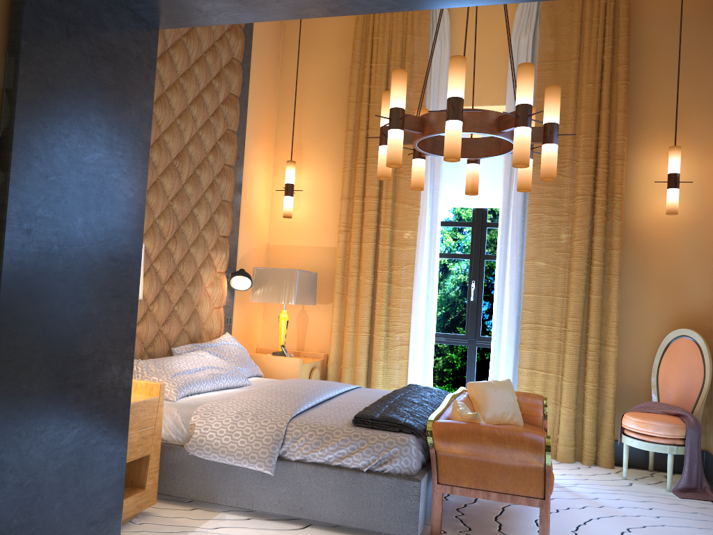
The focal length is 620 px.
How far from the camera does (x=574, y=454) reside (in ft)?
16.3

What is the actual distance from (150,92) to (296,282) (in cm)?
312

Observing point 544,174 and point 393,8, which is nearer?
point 393,8

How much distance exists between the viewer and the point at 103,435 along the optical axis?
2.01 meters

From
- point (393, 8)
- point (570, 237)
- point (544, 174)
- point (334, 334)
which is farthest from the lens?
point (334, 334)

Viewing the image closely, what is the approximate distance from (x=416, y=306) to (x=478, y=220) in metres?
1.02

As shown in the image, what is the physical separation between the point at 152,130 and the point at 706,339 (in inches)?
175

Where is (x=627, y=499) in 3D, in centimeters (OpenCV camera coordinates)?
(179, 144, 407)

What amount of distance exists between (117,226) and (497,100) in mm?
4250

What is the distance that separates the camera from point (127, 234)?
2071 mm

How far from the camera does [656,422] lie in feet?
14.3

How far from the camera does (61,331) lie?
1.81m

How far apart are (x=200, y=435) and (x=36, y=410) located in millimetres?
1638

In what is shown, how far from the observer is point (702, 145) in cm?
499

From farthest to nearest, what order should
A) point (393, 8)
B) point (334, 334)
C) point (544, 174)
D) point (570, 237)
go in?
1. point (334, 334)
2. point (570, 237)
3. point (544, 174)
4. point (393, 8)

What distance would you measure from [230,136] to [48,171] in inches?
135

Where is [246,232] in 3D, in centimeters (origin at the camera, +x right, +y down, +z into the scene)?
(-100, -44, 559)

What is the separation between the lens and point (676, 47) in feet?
16.7

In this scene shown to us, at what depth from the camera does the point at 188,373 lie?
12.9ft

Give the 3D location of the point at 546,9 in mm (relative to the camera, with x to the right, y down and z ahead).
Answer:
(1608, -2296, 5230)

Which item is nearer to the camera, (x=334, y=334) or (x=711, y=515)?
(x=711, y=515)

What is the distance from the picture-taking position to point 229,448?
10.6ft
